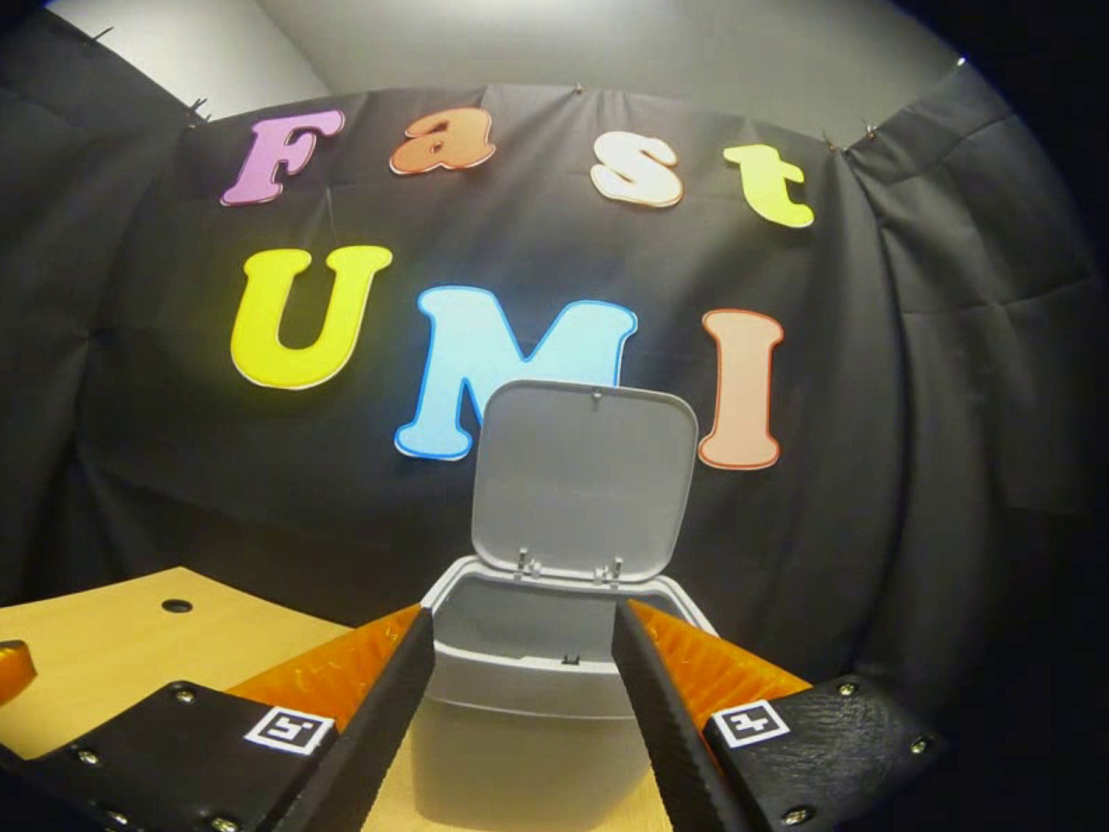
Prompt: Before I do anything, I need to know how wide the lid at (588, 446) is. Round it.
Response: roughly 19 centimeters

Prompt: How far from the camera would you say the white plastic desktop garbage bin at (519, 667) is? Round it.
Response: roughly 20 centimeters

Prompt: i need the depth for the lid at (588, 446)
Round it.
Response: roughly 37 centimeters

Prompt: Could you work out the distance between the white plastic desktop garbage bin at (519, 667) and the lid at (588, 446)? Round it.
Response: roughly 22 centimeters

